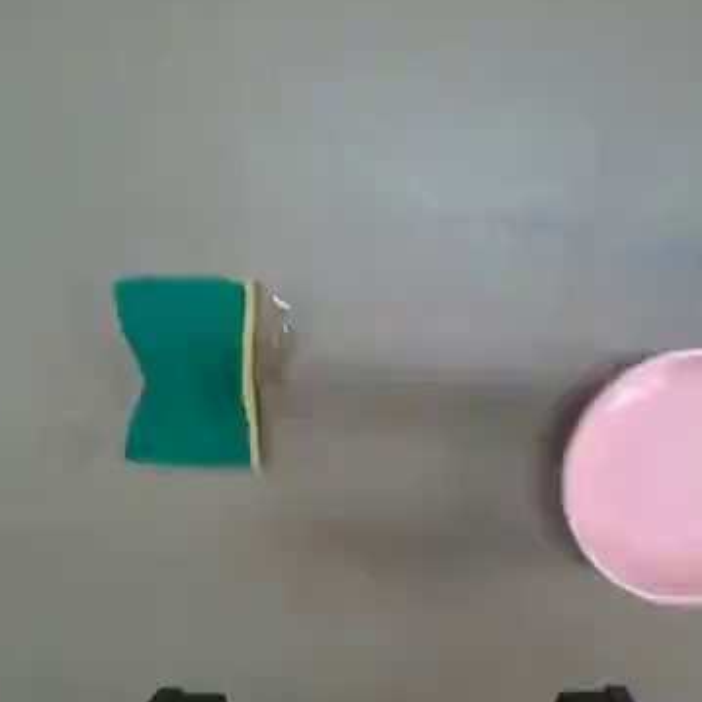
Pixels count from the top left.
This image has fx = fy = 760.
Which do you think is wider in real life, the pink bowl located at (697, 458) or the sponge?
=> the pink bowl
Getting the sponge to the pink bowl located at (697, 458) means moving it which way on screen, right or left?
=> right
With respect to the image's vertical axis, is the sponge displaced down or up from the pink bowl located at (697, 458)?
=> up
